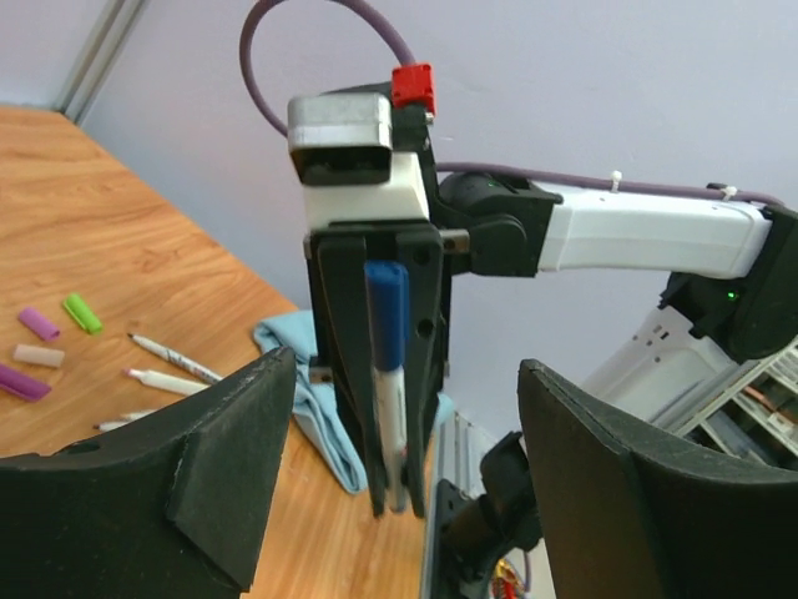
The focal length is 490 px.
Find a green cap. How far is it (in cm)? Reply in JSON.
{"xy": [76, 306], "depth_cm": 42.2}
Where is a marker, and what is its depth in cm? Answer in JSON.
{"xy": [387, 277], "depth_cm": 14.5}
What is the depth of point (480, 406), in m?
0.835
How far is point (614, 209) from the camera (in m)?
0.327
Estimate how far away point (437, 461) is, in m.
0.667
